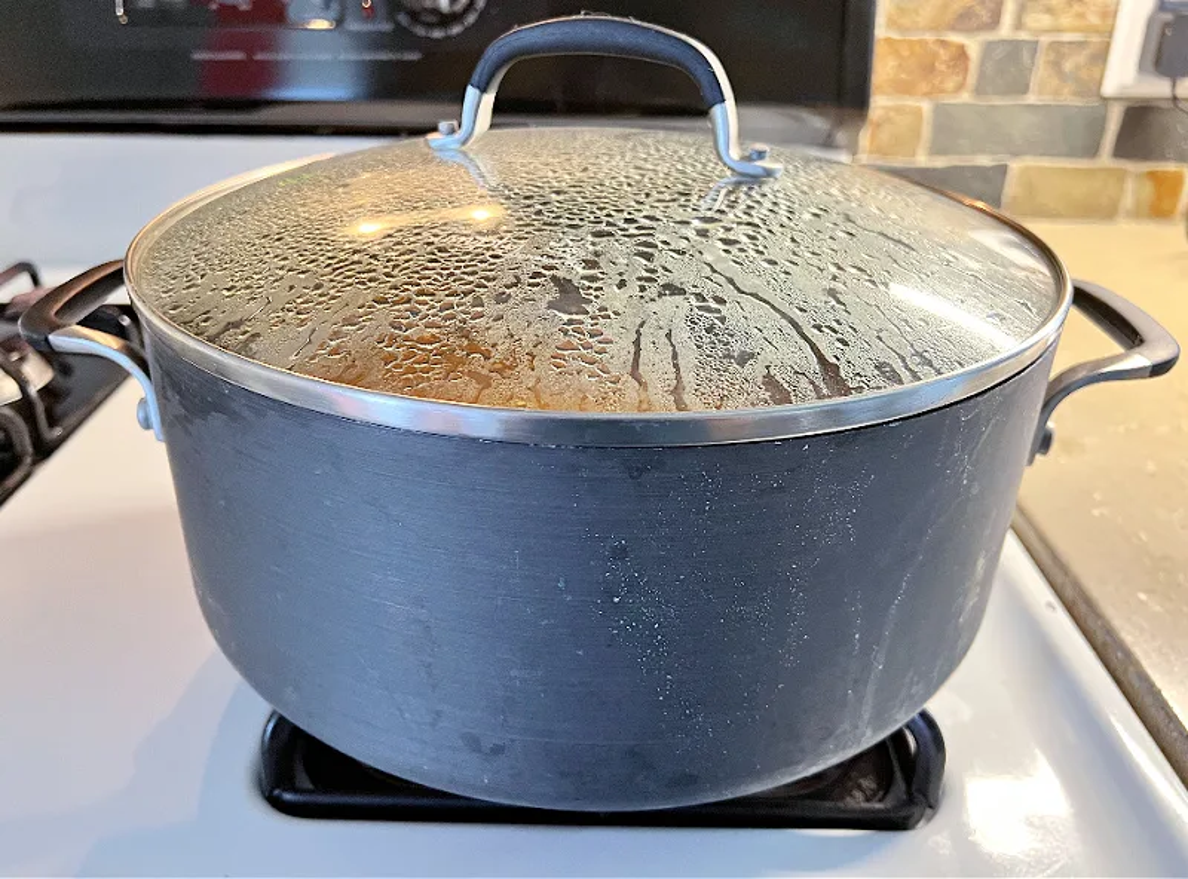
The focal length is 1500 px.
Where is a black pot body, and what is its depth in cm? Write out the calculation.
Position in the image: (590, 588)
Opposite edges: (196, 581), (983, 596)
Size in the image = sqrt((983 - 196)^2 + (596 - 581)^2) = 787 px
True size ≈ 23.2 cm
Depth = focal length * true size / size in the image = 1500 * 23.2 / 787 = 44.2 cm
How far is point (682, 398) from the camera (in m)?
0.414
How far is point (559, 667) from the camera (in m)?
0.438
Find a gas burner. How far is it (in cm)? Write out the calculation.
Position in the image: (807, 801)
Opposite edges: (260, 789), (937, 789)
Size in the image = 937 - 260 = 677 px
True size ≈ 23.7 cm
Depth = focal length * true size / size in the image = 1500 * 23.7 / 677 = 52.5 cm
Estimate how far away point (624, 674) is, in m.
0.439
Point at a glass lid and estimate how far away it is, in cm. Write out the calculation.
Position in the image: (596, 269)
Opposite edges: (128, 262), (1064, 284)
Size in the image = sqrt((1064 - 128)^2 + (284 - 262)^2) = 936 px
True size ≈ 29.4 cm
Depth = focal length * true size / size in the image = 1500 * 29.4 / 936 = 47.1 cm
